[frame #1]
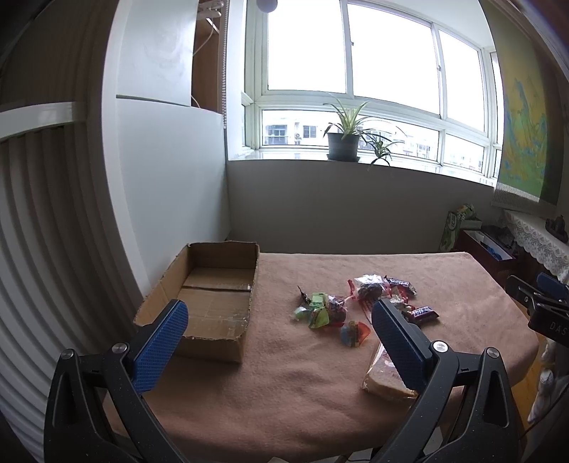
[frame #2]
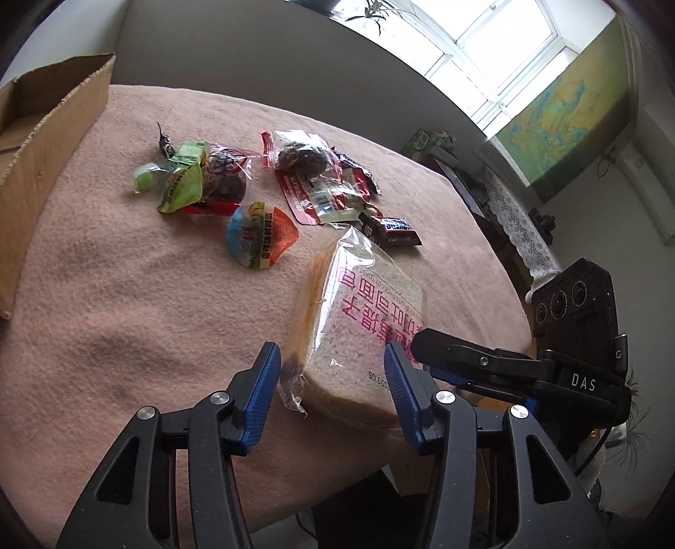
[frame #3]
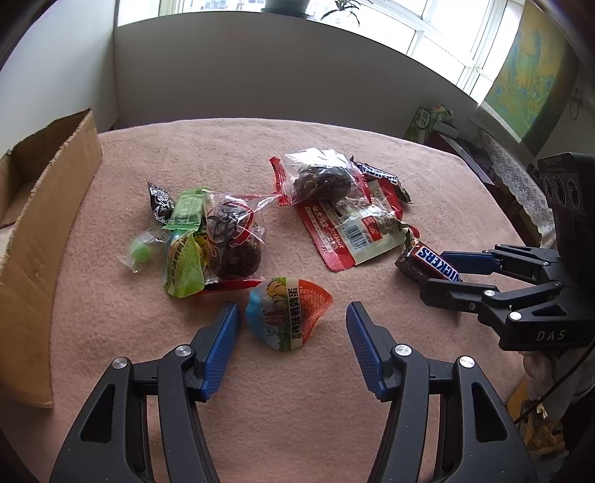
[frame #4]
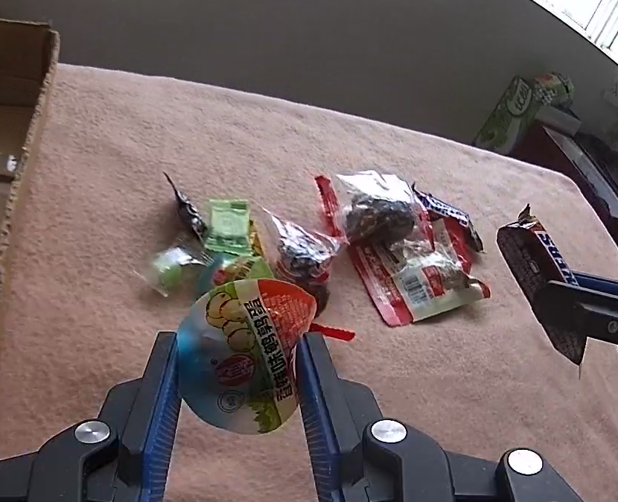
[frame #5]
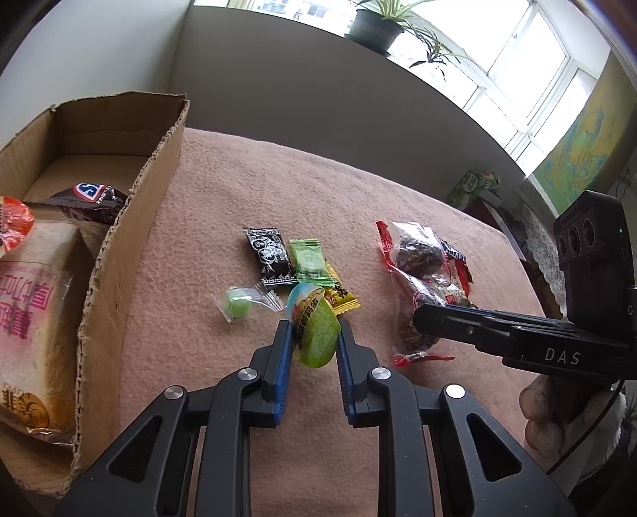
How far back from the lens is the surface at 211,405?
The surface at 211,405 has a depth from the camera of 6.2 cm.
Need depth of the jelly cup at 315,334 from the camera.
In this image, the depth of the jelly cup at 315,334 is roughly 10.6 cm.
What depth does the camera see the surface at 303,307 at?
The surface at 303,307 is at a depth of 11.1 cm.
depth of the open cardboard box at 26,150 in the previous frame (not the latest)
The open cardboard box at 26,150 in the previous frame (not the latest) lies at roughly 16.2 cm from the camera.
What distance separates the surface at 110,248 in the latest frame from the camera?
Along the camera's viewing axis, the surface at 110,248 in the latest frame is 6.4 cm out.
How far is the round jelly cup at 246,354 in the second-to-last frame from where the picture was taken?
The distance between the lens and the round jelly cup at 246,354 in the second-to-last frame is 10.7 cm.
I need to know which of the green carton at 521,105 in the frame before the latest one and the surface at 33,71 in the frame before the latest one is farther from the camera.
Between the green carton at 521,105 in the frame before the latest one and the surface at 33,71 in the frame before the latest one, the object deeper in the scene is the green carton at 521,105 in the frame before the latest one.
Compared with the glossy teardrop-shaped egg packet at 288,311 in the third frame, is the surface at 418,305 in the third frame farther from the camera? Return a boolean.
True
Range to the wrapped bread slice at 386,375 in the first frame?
Looking through the camera, the wrapped bread slice at 386,375 in the first frame is about 20.4 cm away.
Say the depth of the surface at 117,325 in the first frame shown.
Looking through the camera, the surface at 117,325 in the first frame shown is about 37.4 cm away.
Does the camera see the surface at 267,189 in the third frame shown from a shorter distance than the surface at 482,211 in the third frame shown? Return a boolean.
True
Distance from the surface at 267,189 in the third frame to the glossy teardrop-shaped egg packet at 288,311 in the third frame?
The actual distance between the glossy teardrop-shaped egg packet at 288,311 in the third frame and the surface at 267,189 in the third frame is close to 11.5 cm.
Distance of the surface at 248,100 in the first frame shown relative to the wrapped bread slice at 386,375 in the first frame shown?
The segment joining the wrapped bread slice at 386,375 in the first frame shown and the surface at 248,100 in the first frame shown has a length of 152.9 cm.
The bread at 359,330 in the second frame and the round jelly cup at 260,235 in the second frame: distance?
From the bread at 359,330 in the second frame to the round jelly cup at 260,235 in the second frame it is 8.2 cm.
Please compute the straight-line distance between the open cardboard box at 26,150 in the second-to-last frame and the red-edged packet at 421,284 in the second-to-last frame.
A string stretched from the open cardboard box at 26,150 in the second-to-last frame to the red-edged packet at 421,284 in the second-to-last frame would measure 23.9 cm.
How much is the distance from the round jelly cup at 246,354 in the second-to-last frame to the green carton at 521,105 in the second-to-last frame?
A straight line from the round jelly cup at 246,354 in the second-to-last frame to the green carton at 521,105 in the second-to-last frame would be 107.7 cm long.
